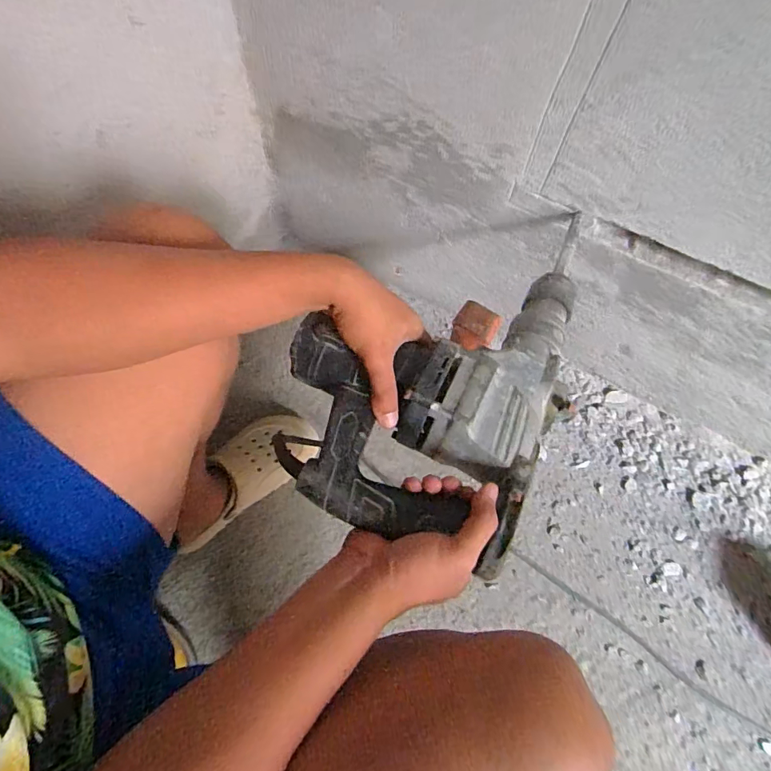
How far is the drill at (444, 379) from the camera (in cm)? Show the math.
Edge pixels: (576, 213), (306, 497)
Real span ≈ 37.3 cm
Span in pixels = √((576 - 306)² + (497 - 213)²) = 392 px
Focal length ≈ 460 px
Distance = focal length × real span / span in pixels = 460 × 37.3 / 392 = 43.8 cm
